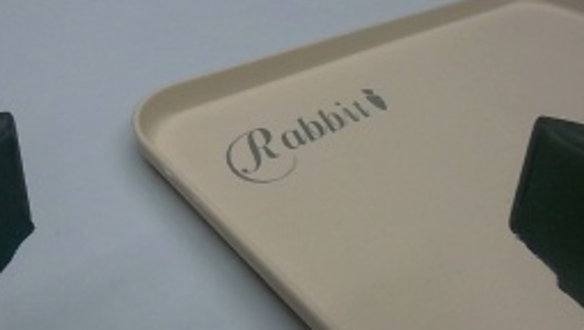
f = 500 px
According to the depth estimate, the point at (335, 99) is 10.0 inches from the camera.
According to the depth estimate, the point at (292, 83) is 10.3 inches from the camera.
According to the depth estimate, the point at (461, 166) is 8.9 inches from the camera.
